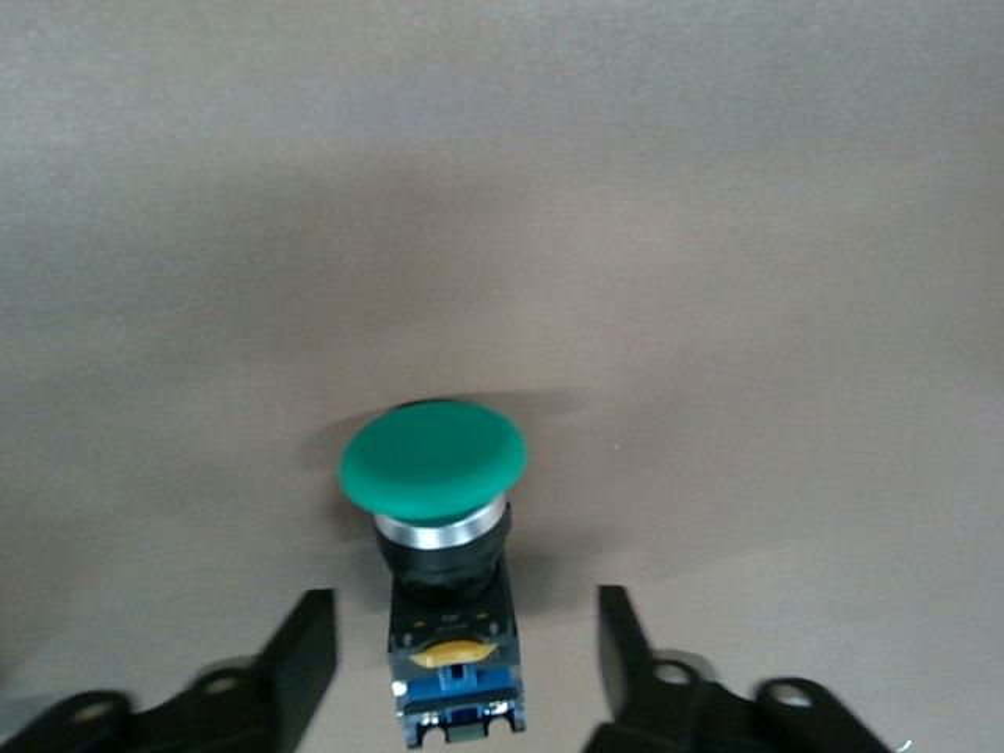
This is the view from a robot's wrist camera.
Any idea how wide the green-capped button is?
3.8 cm.
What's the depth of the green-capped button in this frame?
12.3 cm.
